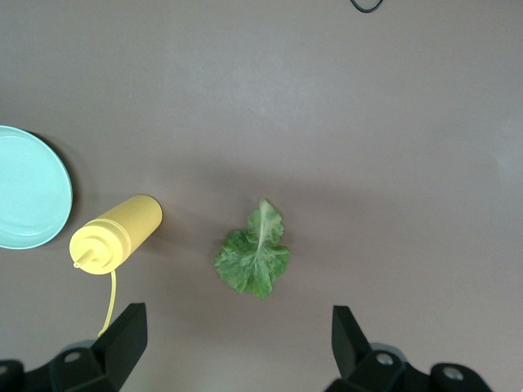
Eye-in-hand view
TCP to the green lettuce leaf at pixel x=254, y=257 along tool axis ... 35 cm.
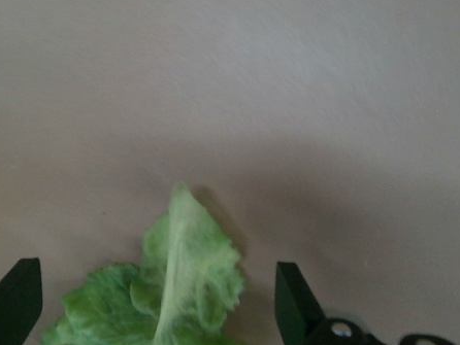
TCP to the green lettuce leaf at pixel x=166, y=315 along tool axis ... 4 cm.
